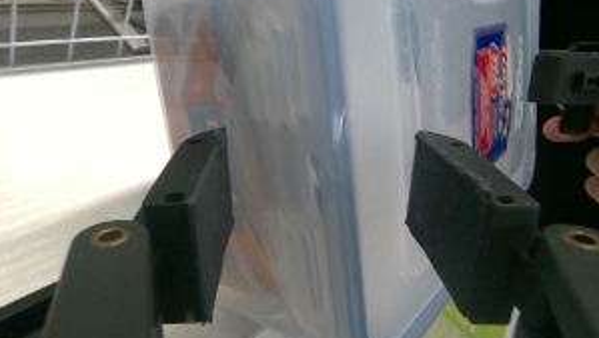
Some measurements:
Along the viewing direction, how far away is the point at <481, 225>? Somewhere near 3.0 in.
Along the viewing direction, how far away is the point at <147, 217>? Somewhere near 3.1 in.
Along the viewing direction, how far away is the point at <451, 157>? Somewhere near 3.5 in.
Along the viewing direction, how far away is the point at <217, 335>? Somewhere near 13.4 in.
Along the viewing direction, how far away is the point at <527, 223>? Somewhere near 2.9 in.
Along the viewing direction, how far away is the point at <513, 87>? Somewhere near 8.8 in.
